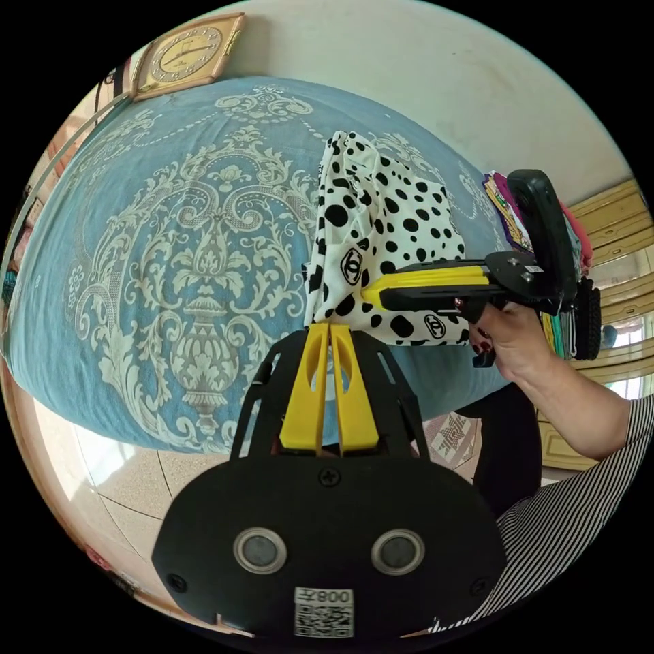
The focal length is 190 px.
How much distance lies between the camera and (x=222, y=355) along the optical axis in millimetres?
259

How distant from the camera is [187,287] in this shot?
0.252m

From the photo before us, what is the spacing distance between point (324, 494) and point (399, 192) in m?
0.576

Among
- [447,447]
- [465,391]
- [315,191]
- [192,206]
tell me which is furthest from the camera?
[447,447]

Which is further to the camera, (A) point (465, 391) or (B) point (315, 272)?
(A) point (465, 391)

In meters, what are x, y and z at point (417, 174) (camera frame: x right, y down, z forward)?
(0.329, -0.592, 0.522)

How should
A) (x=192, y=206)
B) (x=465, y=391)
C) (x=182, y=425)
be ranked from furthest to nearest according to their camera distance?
(x=465, y=391)
(x=192, y=206)
(x=182, y=425)

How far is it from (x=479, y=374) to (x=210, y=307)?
2.193 feet

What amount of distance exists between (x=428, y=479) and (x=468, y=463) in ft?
8.736

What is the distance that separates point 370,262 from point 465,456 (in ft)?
7.986

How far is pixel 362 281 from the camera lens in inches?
12.34

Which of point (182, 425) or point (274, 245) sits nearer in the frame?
point (182, 425)

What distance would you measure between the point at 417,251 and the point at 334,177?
0.245m

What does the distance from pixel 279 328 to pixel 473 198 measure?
1145 mm

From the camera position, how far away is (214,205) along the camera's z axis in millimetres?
279

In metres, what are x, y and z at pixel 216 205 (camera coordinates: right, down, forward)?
(-0.216, -0.244, 0.282)

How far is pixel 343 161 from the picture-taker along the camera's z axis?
341mm

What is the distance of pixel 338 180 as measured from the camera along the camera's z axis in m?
0.333

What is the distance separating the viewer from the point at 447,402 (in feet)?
1.331

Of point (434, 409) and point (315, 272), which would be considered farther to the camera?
point (434, 409)

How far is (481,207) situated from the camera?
70.1 cm

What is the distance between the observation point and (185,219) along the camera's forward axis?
257mm

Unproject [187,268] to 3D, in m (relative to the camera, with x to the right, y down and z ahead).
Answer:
(-0.236, -0.107, 0.255)
